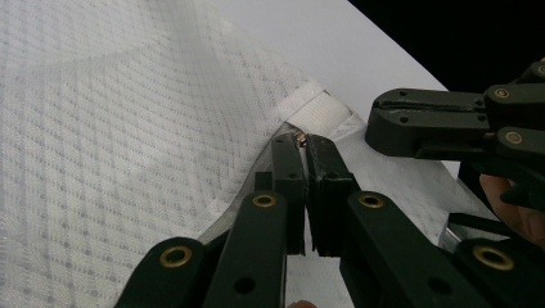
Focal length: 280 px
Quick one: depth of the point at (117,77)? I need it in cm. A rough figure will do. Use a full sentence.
The point at (117,77) appears at a camera distance of 15 centimeters.
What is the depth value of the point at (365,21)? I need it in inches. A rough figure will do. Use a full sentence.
In camera coordinates, the point at (365,21) has a depth of 13 inches.
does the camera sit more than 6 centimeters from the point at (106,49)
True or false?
True.
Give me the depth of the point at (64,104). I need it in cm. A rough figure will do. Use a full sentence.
From the viewpoint of this photo, the point at (64,104) is 13 centimeters away.
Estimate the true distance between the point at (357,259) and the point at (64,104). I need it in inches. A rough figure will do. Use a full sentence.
Measured point to point, the point at (357,259) and the point at (64,104) are 6 inches apart.
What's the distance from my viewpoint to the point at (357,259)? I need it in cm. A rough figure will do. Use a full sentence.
The camera is separated from the point at (357,259) by 7 centimeters.
